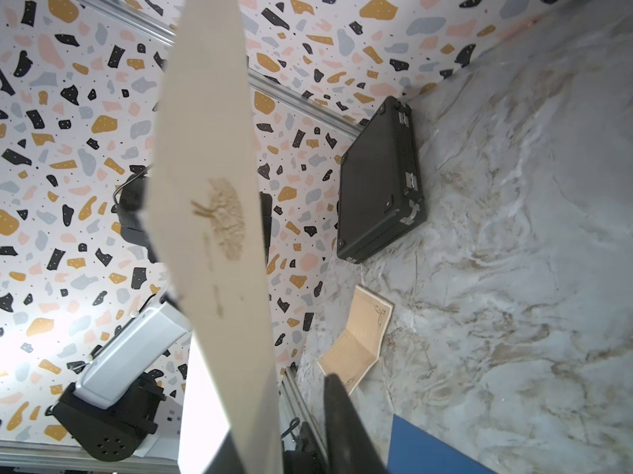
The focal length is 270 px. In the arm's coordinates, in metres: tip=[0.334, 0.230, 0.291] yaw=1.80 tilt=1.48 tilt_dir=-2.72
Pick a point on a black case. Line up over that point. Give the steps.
Black case: at (381, 209)
Going straight down, the gripper lands: right of the picture
Gap right in the picture ≈ -0.086 m
Gap up in the picture ≈ 0.359 m
Picture right, in the arm's axes = (cos(yaw), sin(yaw)) = (cos(1.80), sin(1.80)) = (-0.227, 0.974)
Picture up, in the arm's axes = (-sin(yaw), cos(yaw)) = (-0.974, -0.227)
Move = gap right × picture right + gap up × picture up = -0.086 × (-0.227, 0.974) + 0.359 × (-0.974, -0.227) = (-0.330, -0.165) m
Goal = tip + move = (0.334, 0.230) + (-0.330, -0.165) = (0.004, 0.065) m
Length of the move = √((-0.330)² + (-0.165)²) = 0.369 m
Lined up before moving (within 0.02 m)? 0.369 ≥ 0.02, so no
